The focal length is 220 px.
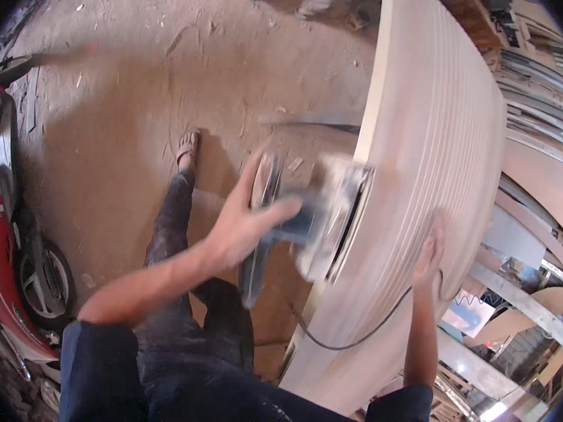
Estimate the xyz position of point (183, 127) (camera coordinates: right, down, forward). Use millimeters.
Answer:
(-426, -366, 824)

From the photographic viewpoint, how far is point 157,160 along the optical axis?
2.740ft

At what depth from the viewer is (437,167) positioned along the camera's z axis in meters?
0.337

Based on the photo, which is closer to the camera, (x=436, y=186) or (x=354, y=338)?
(x=436, y=186)

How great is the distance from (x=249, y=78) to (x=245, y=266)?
882mm

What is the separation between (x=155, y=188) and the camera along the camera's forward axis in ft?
2.881

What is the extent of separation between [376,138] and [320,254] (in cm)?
18.2

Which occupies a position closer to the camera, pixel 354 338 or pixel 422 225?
pixel 422 225

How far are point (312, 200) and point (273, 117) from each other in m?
0.786

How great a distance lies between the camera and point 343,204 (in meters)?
0.268

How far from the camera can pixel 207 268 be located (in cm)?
23.9

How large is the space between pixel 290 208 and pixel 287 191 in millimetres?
29

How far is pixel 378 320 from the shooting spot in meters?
0.432

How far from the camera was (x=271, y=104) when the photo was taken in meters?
0.910

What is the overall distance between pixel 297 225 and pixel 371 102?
0.215 metres

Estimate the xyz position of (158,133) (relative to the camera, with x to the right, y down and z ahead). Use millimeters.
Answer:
(-542, -344, 798)

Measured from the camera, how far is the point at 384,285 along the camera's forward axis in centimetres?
38.8

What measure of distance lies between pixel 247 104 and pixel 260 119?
0.095 m

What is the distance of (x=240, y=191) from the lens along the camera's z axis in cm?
26.3

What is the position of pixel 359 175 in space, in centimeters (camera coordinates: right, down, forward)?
(9.8, -4.5, 25.9)
